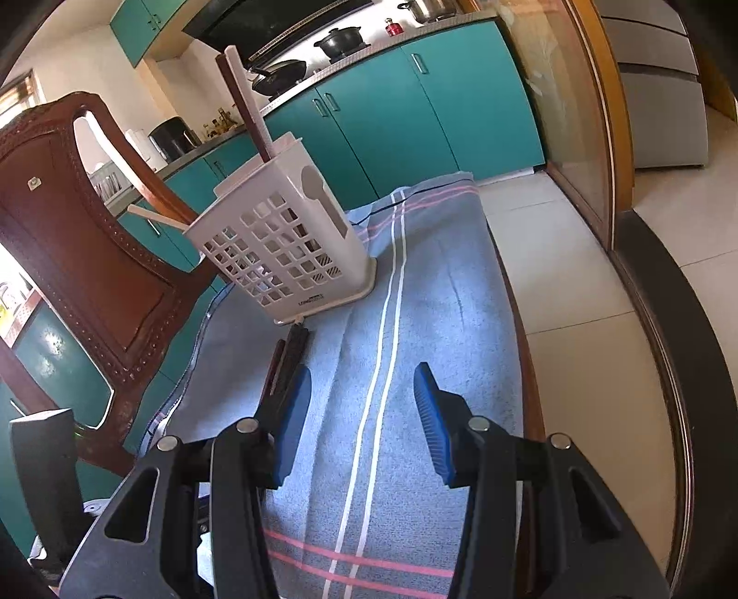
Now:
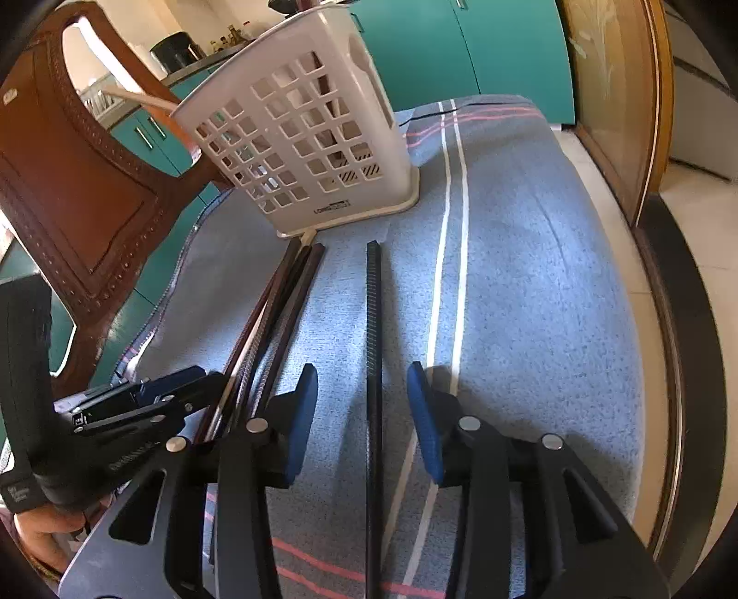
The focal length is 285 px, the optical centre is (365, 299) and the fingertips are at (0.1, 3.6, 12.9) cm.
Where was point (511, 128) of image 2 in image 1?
[444, 211]
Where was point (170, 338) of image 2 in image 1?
[194, 404]
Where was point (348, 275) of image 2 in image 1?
[323, 351]
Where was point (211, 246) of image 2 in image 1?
[221, 331]
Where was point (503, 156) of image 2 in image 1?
[433, 241]
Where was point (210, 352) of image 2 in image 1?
[229, 412]
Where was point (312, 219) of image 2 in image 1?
[298, 309]
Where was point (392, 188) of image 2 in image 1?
[352, 282]
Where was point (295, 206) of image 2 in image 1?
[284, 300]
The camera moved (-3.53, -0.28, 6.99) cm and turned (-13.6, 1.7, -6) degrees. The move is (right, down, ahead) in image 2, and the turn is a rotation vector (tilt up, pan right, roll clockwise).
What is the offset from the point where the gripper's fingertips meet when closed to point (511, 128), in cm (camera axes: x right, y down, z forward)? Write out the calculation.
Match in image 1: (444, 211)
Lens distortion: too large to triangulate
Depth: about 18.3 cm
Right of the camera: about 12.2 cm
Down from the camera: about -14.4 cm
From the fingertips = (right, down, depth) - fingertips = (12.2, -14.4, 18.3) - (0.1, 3.6, 12.9) = (12.1, -18.0, 5.4) cm
Between the fingers? no
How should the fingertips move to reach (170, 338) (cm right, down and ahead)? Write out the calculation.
Match in image 1: (194, 404)
Lens distortion: too large to triangulate
Depth: about 22.4 cm
Right of the camera: about -18.7 cm
Down from the camera: about 3.7 cm
From the fingertips = (right, down, depth) - fingertips = (-18.7, 3.7, 22.4) - (0.1, 3.6, 12.9) = (-18.8, 0.1, 9.5) cm
Between the fingers? no
